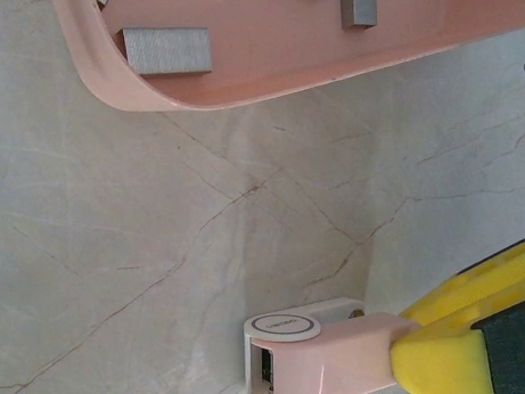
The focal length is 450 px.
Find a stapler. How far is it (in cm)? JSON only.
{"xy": [321, 366], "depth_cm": 14.0}
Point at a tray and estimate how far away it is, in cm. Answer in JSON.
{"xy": [310, 57], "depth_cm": 15.8}
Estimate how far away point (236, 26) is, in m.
0.142
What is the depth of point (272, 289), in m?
0.166
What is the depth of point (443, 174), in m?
0.209
